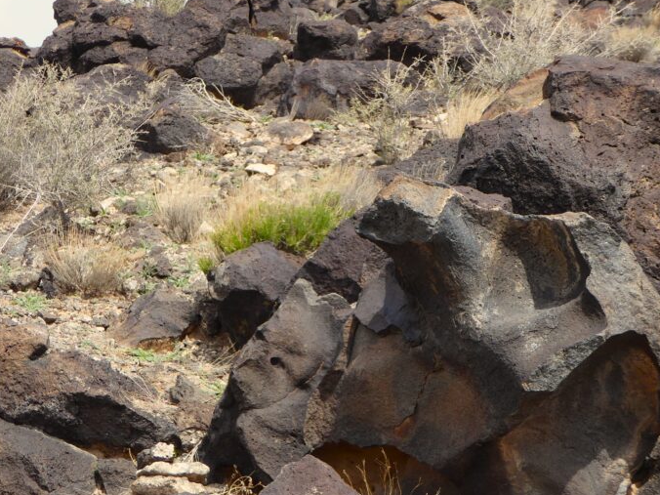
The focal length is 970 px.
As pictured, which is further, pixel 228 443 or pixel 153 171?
pixel 153 171

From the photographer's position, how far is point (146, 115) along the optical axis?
10.5m

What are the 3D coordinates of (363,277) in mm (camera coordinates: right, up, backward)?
(178, -161, -5169)

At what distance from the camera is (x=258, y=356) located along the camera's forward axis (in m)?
4.45

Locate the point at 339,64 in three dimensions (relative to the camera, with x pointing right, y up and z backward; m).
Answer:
(0.11, 2.27, -12.10)

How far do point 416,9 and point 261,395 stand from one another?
439 inches

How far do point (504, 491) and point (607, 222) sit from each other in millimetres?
1268

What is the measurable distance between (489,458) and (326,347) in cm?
103

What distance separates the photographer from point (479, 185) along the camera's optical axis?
4.59 m

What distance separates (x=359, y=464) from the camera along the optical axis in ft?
13.3

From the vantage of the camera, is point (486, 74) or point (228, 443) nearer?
point (228, 443)

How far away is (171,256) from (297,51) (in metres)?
7.79

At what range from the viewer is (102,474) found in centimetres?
411

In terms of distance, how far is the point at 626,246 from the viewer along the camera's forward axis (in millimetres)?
3695

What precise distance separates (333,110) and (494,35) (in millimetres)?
2673

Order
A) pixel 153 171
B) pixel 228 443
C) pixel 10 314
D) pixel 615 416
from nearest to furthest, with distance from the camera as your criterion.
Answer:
pixel 615 416
pixel 228 443
pixel 10 314
pixel 153 171

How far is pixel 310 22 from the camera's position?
14.4 m

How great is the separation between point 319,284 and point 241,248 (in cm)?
176

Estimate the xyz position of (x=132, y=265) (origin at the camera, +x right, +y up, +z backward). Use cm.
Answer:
(-149, -13, -723)

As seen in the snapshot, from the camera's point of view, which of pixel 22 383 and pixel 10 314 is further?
pixel 10 314

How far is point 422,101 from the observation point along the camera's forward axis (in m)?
11.2

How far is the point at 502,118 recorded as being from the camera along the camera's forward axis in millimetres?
4817

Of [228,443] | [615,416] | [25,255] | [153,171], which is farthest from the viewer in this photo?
[153,171]
